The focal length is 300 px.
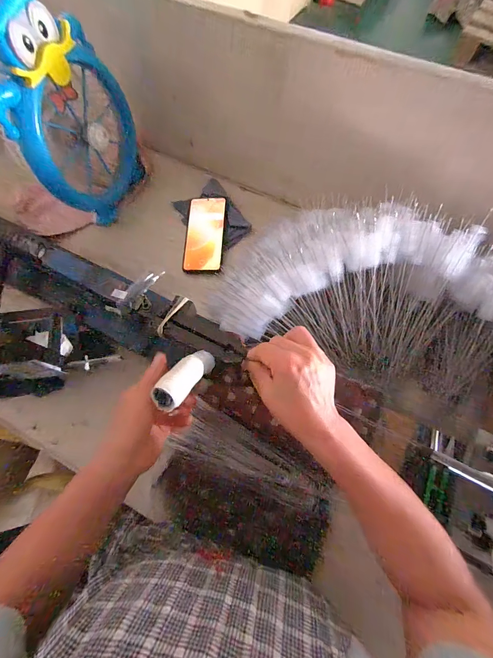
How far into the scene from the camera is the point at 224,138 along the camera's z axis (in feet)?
2.123

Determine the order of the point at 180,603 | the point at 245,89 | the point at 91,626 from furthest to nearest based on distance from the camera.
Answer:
the point at 245,89 > the point at 180,603 > the point at 91,626

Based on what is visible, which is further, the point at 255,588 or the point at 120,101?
the point at 120,101

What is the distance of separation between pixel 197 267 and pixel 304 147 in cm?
36.6

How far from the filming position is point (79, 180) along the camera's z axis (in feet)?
1.772

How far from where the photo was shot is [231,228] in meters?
0.583

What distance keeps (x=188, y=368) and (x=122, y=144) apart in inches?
20.97

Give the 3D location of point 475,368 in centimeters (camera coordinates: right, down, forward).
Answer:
(35.0, 6.0, 45.2)

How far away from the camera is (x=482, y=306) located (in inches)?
16.30

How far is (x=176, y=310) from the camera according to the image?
35.9 cm

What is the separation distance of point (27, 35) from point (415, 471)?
0.758 m

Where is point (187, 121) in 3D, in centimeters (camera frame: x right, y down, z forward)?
(-12.2, -43.0, 61.2)

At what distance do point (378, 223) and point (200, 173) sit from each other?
47.2 cm

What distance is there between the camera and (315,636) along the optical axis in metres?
0.230

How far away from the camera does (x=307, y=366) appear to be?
283 millimetres

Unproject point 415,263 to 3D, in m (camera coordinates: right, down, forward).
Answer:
(0.228, -0.088, 0.399)

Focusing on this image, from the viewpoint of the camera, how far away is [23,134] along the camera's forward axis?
42.0cm

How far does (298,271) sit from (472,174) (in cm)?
34.0

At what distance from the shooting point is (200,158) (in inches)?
26.12

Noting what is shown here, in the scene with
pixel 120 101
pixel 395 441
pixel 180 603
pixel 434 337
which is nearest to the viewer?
pixel 180 603

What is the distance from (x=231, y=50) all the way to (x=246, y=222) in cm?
30.2

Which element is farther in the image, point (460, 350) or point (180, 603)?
point (460, 350)

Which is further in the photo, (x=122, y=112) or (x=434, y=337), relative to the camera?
(x=122, y=112)
